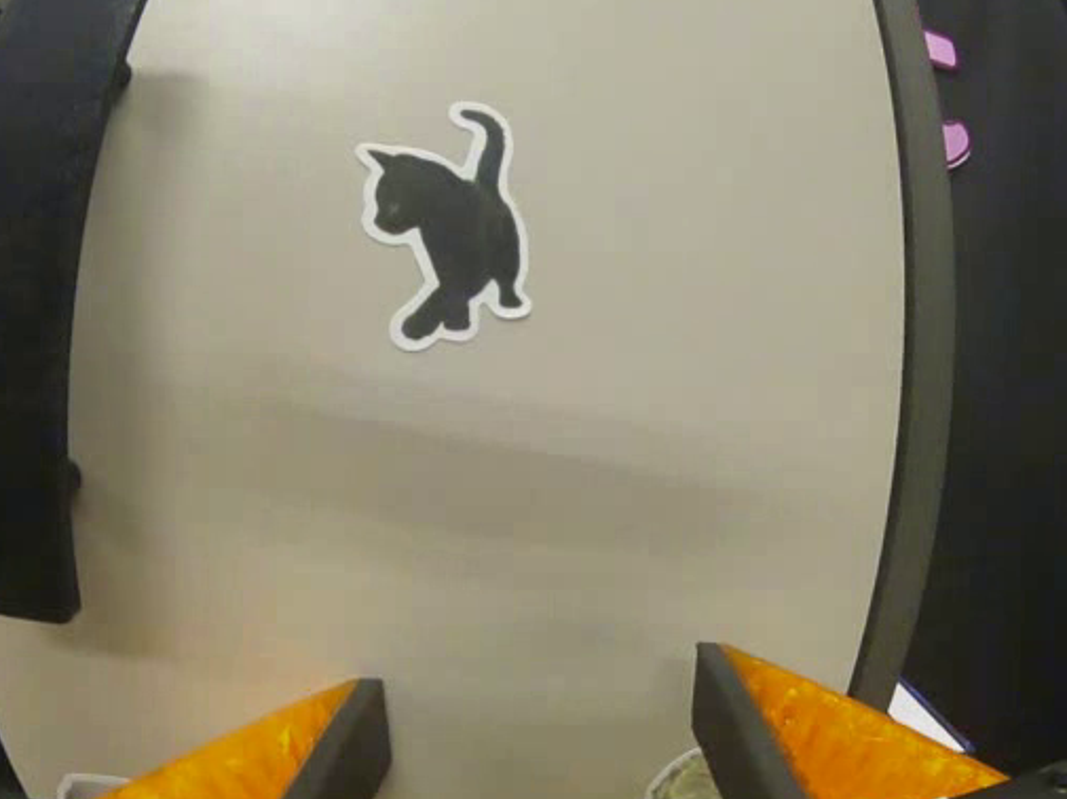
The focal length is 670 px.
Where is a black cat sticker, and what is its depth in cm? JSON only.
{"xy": [446, 227], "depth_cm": 14.0}
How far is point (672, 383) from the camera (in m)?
0.15
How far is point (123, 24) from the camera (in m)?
0.09
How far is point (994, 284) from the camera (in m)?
0.63
